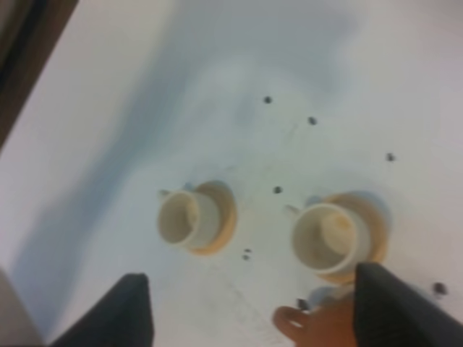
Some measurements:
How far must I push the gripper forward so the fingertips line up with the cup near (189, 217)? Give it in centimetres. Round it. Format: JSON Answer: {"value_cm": 30}
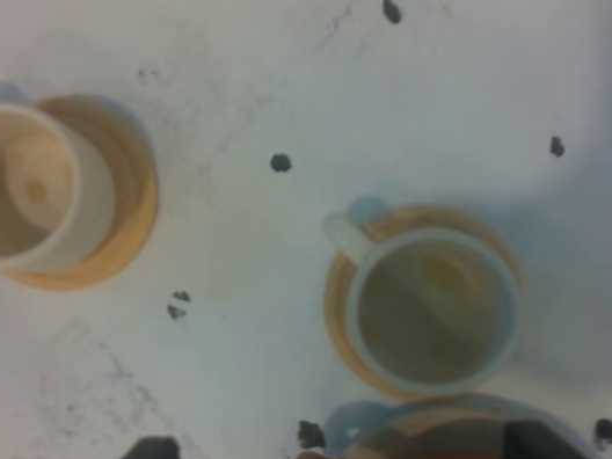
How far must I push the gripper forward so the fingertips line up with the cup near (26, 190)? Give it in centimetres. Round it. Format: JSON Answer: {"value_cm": 16}
